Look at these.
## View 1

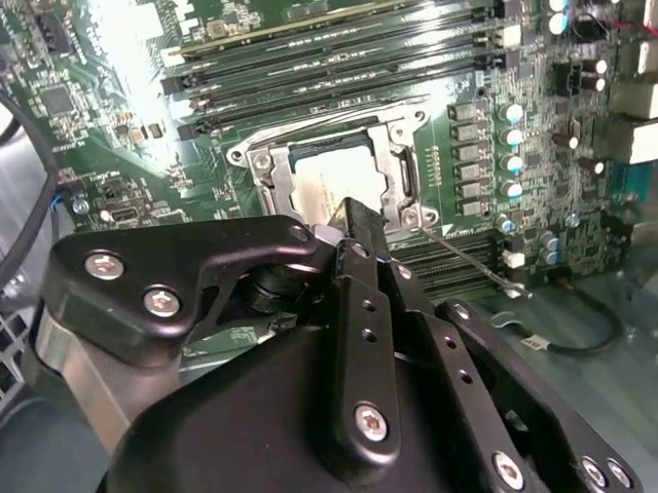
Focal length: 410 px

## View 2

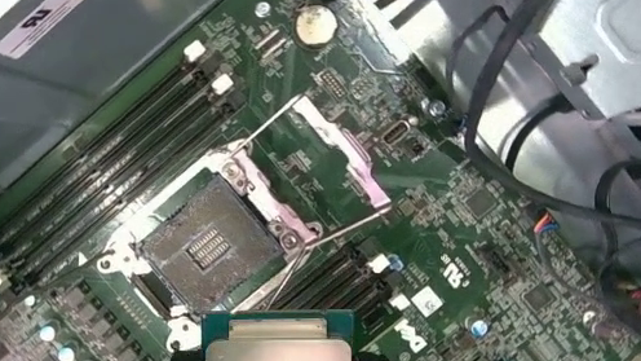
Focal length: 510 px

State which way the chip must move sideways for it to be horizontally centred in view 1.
right
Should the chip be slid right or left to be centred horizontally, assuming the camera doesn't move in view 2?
right
